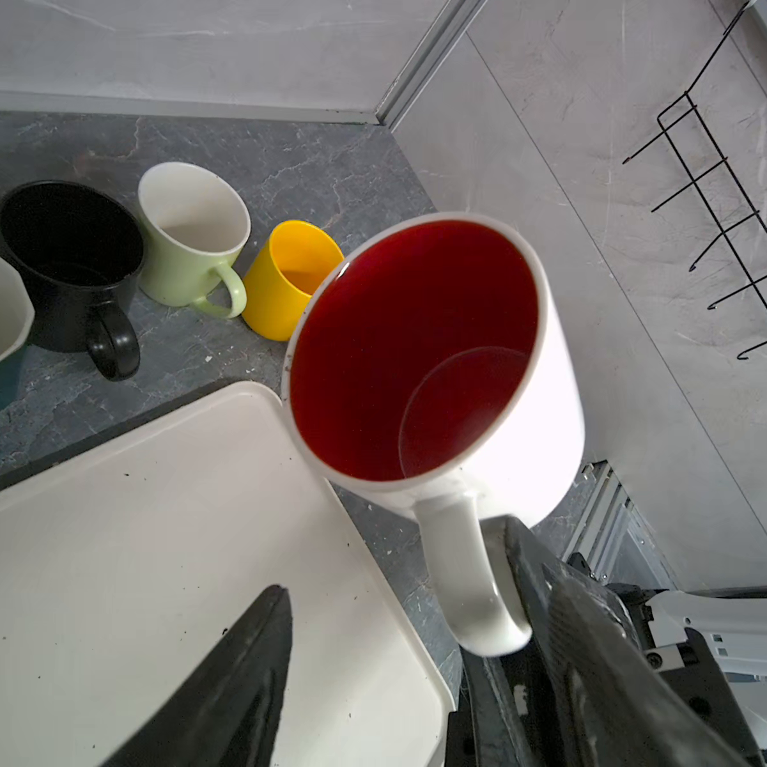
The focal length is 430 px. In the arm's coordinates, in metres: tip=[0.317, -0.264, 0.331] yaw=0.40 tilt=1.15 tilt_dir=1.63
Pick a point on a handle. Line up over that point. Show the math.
Handle: at (475, 589)
Going straight down, the gripper lands at: (159, 648)
Error right in the picture ≈ 0.010 m
Error up in the picture ≈ 0.004 m
Picture right, in the arm's axes = (cos(yaw), sin(yaw)) = (cos(0.40), sin(0.40)) = (0.921, 0.389)
Picture up, in the arm's axes = (-sin(yaw), cos(yaw)) = (-0.389, 0.921)
Move = error right * picture right + error up * picture up = 0.010 * (0.921, 0.389) + 0.004 * (-0.389, 0.921) = (0.008, 0.008) m
Target = tip + move = (0.317, -0.264) + (0.008, 0.008) = (0.325, -0.256) m
Distance to move = sqrt(0.008^2 + 0.008^2) = 0.011 m
Lined up before the move (within 0.02 m)? 0.011 < 0.02, so yes
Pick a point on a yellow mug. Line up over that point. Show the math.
Yellow mug: at (301, 254)
Going straight down, the gripper lands at: (159, 648)
Error right in the picture ≈ 0.025 m
Error up in the picture ≈ 0.319 m
Picture right, in the arm's axes = (cos(yaw), sin(yaw)) = (cos(0.40), sin(0.40)) = (0.921, 0.389)
Picture up, in the arm's axes = (-sin(yaw), cos(yaw)) = (-0.389, 0.921)
Move = error right * picture right + error up * picture up = 0.025 * (0.921, 0.389) + 0.319 * (-0.389, 0.921) = (-0.101, 0.304) m
Target = tip + move = (0.317, -0.264) + (-0.101, 0.304) = (0.216, 0.040) m
Distance to move = sqrt((-0.101)^2 + 0.304^2) = 0.320 m
Lined up before the move (within 0.02 m)? 0.320 >= 0.02, so no
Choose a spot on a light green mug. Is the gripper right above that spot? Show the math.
Light green mug: at (190, 209)
Going straight down, the gripper lands at: (159, 648)
Error right in the picture ≈ -0.077 m, after correcting for the viewing angle (in raw pixels, the point is right of the landing spot)
Error up in the picture ≈ 0.303 m
Picture right, in the arm's axes = (cos(yaw), sin(yaw)) = (cos(0.40), sin(0.40)) = (0.921, 0.389)
Picture up, in the arm's axes = (-sin(yaw), cos(yaw)) = (-0.389, 0.921)
Move = error right * picture right + error up * picture up = -0.077 * (0.921, 0.389) + 0.303 * (-0.389, 0.921) = (-0.189, 0.249) m
Target = tip + move = (0.317, -0.264) + (-0.189, 0.249) = (0.128, -0.015) m
Distance to move = sqrt((-0.189)^2 + 0.249^2) = 0.313 m
Lined up (within 0.02 m)? 0.313 >= 0.02, so no
